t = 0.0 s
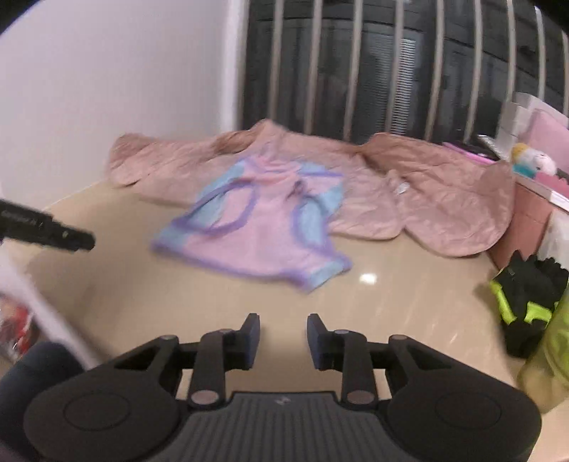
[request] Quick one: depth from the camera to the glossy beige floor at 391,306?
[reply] 24.5 cm.
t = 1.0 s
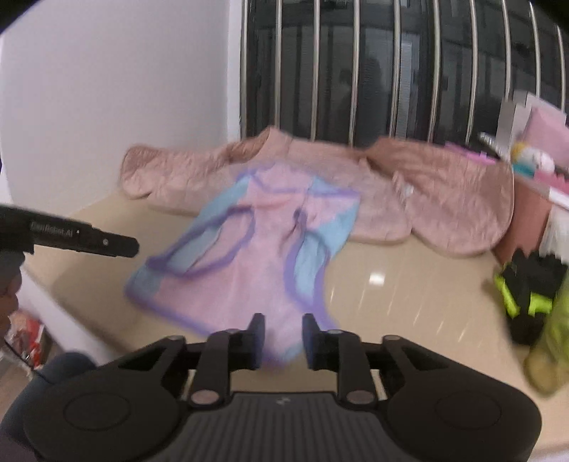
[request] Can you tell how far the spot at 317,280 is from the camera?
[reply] 29.3 cm.
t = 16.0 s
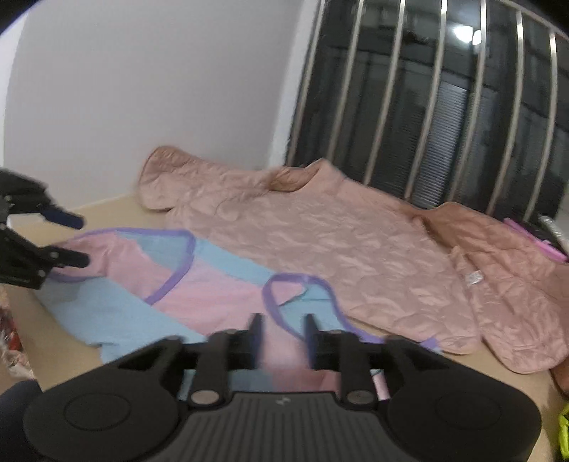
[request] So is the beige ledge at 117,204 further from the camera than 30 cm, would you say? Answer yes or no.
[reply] Yes.
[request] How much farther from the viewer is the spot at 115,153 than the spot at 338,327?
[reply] 14.4 cm.
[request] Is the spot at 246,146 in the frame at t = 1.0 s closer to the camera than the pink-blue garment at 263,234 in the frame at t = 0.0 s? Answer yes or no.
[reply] No.
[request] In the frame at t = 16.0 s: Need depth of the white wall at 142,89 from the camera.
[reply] 42.5 cm.
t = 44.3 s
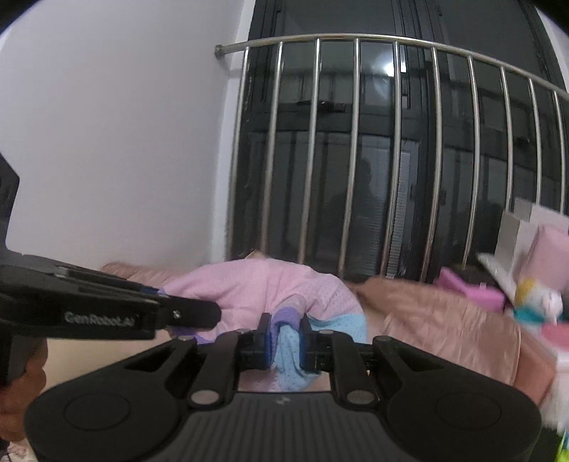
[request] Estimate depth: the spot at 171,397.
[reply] 5.3 cm.
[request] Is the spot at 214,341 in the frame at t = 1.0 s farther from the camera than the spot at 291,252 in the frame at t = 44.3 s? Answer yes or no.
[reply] No.
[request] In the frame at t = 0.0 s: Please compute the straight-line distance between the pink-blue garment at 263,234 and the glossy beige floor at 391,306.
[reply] 18.2 cm.
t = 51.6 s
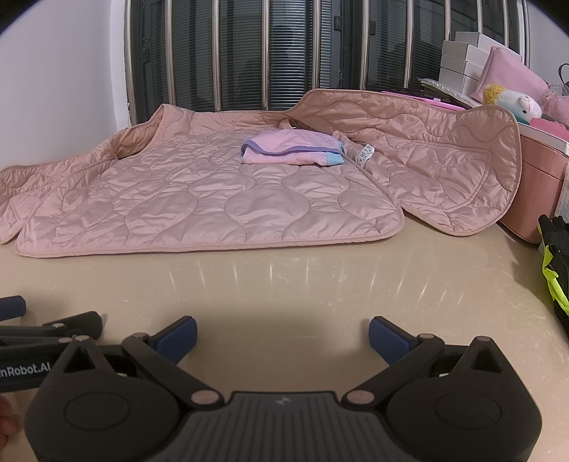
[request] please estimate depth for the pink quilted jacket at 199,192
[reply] 30.0 cm.
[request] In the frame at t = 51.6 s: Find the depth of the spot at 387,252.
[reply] 22.0 cm.
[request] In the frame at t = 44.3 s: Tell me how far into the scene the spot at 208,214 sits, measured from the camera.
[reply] 96.3 cm.
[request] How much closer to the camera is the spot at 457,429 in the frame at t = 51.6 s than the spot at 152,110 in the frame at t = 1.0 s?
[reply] 58.9 cm.
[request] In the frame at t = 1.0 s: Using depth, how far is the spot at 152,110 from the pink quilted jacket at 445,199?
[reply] 82.1 cm.
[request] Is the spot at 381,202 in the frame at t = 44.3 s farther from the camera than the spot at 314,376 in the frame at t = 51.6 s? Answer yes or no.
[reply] Yes.
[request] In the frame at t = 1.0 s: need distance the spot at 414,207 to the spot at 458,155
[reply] 21.1 cm.
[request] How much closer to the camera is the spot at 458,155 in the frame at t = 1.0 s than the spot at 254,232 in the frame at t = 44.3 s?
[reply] 45.6 cm.
